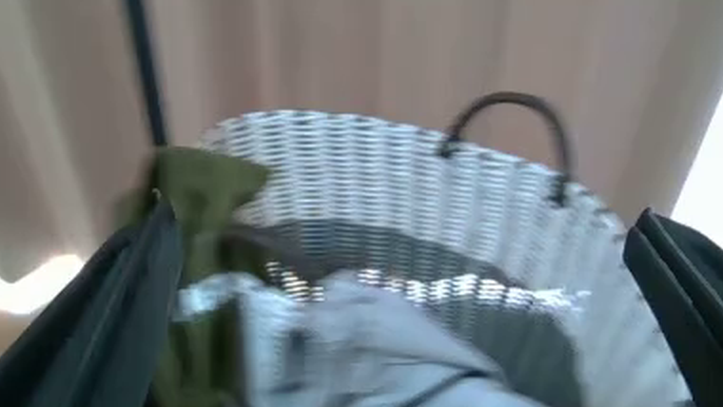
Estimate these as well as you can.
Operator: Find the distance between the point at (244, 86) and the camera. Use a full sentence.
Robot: The distance between the lens and the point at (244, 86) is 93.4 cm.
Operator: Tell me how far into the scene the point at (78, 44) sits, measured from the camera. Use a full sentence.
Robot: In this image, the depth of the point at (78, 44) is roughly 86.2 cm.
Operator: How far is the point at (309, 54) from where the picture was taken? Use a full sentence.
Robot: From the viewpoint of this photo, the point at (309, 54) is 93.3 cm away.
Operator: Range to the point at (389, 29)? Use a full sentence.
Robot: In camera coordinates, the point at (389, 29) has a depth of 93.2 cm.
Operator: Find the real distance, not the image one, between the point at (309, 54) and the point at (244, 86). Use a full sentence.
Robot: A string stretched from the point at (309, 54) to the point at (244, 86) would measure 10.7 cm.
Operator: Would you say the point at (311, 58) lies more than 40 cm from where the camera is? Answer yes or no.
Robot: yes
